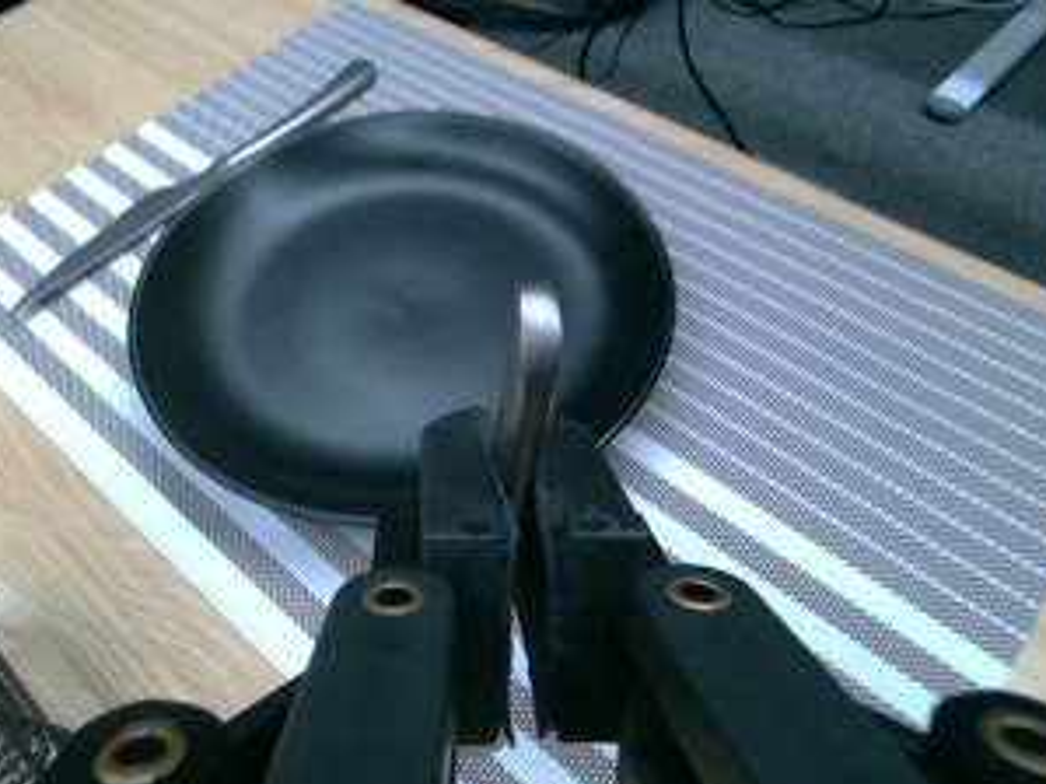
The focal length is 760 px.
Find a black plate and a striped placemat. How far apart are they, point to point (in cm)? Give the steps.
Black plate: at (320, 320), depth ≈ 31.5 cm
Striped placemat: at (865, 446), depth ≈ 27.7 cm
Difference across the image ≈ 21.2 cm
Depth difference = 31.5 − 27.7 = 3.8 cm
Straight-line distance = √(difference across the image² + depth difference²) = √(21.2² + 3.8²) = 21.5 cm
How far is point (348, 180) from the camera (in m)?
0.350
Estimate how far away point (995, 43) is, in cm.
141.7
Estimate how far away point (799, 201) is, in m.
0.347
